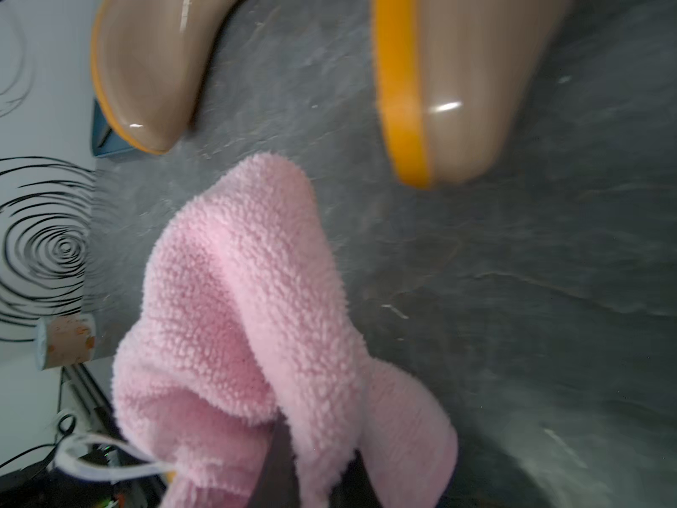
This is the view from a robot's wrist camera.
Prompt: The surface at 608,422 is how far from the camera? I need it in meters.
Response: 0.119 m

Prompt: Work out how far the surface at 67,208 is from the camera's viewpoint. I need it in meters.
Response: 0.489 m

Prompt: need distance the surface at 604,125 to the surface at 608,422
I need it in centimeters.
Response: 10.8 cm

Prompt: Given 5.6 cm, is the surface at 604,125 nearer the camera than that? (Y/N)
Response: N

